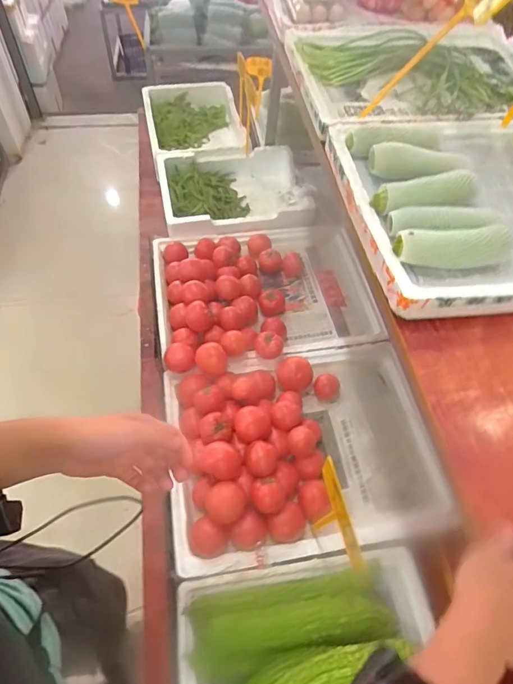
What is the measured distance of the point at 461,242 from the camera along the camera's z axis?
63.5 centimetres

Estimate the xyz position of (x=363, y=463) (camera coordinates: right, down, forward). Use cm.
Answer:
(24.0, 27.0, 95.7)

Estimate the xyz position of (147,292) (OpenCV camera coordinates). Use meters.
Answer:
(-0.310, -0.141, 1.216)

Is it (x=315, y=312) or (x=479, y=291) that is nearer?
(x=479, y=291)

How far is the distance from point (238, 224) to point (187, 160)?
1.177ft

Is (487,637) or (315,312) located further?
(315,312)

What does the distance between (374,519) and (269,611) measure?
29.4 cm

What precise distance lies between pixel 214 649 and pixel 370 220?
0.728 meters

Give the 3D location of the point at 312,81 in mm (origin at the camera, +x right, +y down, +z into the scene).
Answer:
(130, -602, 988)

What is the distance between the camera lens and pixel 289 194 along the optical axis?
1.440m

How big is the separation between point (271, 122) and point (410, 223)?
3.834ft

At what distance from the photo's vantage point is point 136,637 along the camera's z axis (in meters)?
1.194

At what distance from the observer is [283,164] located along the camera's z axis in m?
1.516

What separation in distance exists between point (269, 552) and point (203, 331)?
518 mm

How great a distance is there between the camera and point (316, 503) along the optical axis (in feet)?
2.773

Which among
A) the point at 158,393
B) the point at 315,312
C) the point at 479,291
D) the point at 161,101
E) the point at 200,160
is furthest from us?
the point at 161,101

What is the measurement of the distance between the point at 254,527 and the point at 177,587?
0.171 meters

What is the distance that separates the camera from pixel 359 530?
860mm

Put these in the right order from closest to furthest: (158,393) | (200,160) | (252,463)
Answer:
(252,463), (158,393), (200,160)

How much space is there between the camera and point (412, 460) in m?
0.962

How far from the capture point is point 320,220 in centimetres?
132.3

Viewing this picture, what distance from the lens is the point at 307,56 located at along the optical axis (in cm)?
101.2

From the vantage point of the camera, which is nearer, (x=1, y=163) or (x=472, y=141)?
(x=472, y=141)
